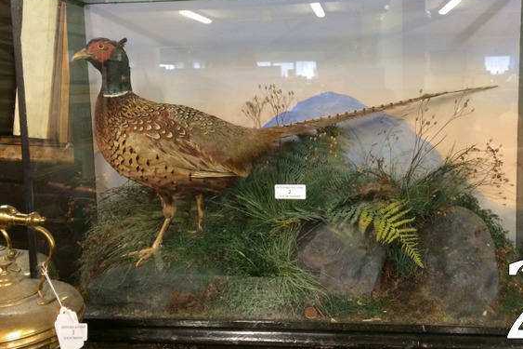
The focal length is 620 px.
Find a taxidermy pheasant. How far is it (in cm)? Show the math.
Location: (179, 139)
Endpoints: (94, 124), (488, 87)
Size in the image = √((488 − 94)² + (124 − 87)²) = 396 px
True size ≈ 64.1 cm
Distance = focal length × true size ÷ size in the image = 620 × 64.1 ÷ 396 = 100.4 cm
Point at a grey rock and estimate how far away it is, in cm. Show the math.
Location: (460, 263)
Endpoints: (452, 208), (467, 315)
Size in the image = √((467 − 452)² + (315 − 208)²) = 108 px
True size ≈ 16.7 cm
Distance = focal length × true size ÷ size in the image = 620 × 16.7 ÷ 108 = 95.9 cm
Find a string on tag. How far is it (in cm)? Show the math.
Location: (50, 283)
Endpoints: (40, 264), (62, 307)
Size in the image = √((62 − 40)² + (307 − 264)²) = 48 px
True size ≈ 6.6 cm
Distance = focal length × true size ÷ size in the image = 620 × 6.6 ÷ 48 = 85.2 cm
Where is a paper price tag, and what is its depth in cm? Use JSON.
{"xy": [70, 331], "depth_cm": 82.7}
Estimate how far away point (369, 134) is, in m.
1.027
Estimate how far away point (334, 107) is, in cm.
102.9
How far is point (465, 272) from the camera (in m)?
0.950
